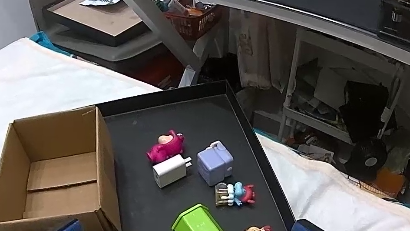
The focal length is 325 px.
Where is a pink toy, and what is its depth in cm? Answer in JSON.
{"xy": [166, 145], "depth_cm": 49.9}
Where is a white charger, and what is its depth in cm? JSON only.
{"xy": [170, 172], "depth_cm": 46.6}
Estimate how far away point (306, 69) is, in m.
0.893
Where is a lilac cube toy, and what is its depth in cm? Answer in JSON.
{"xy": [214, 161], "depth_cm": 45.8}
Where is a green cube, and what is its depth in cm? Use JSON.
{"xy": [198, 230], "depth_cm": 37.9}
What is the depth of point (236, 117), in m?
0.573
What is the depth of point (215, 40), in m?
1.040
